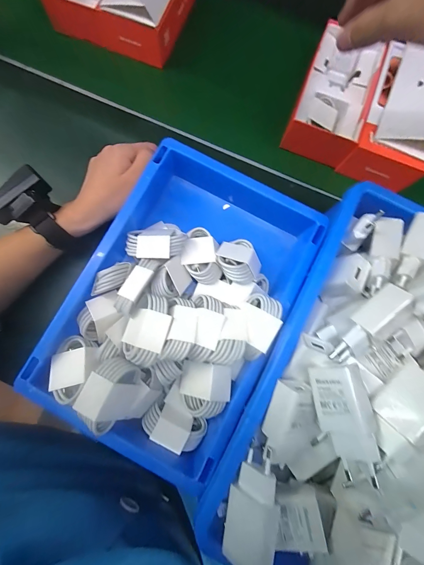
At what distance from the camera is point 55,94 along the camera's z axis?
359mm

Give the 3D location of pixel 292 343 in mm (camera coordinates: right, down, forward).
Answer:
(71, 54, 250)

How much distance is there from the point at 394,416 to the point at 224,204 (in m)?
0.268

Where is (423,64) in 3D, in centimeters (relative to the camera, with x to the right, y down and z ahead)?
(26.1, -27.5, 32.8)

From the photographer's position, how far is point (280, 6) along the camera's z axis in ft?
1.408

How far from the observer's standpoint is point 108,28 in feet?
1.152

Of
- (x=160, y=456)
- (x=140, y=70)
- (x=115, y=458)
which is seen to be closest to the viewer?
(x=160, y=456)

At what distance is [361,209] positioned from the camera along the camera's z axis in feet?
0.895

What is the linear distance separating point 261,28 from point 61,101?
1.226 feet

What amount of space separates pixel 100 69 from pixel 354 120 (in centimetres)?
40.8

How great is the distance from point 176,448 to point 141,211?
0.258 metres

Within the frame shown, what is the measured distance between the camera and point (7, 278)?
0.279 meters

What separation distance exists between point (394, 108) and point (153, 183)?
318 mm

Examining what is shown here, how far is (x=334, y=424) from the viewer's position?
0.215m

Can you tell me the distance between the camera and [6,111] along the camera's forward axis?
0.374 meters

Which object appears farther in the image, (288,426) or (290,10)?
(290,10)

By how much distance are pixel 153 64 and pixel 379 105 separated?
1.094 ft

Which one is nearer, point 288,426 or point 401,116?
point 288,426

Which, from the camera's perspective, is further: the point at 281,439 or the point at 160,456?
the point at 160,456

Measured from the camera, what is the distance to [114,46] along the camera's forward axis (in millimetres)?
378

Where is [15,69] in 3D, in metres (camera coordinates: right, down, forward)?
(-0.295, -0.319, 0.354)

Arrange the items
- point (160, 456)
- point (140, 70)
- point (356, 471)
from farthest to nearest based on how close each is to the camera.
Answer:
point (140, 70), point (160, 456), point (356, 471)

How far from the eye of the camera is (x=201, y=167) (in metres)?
0.302
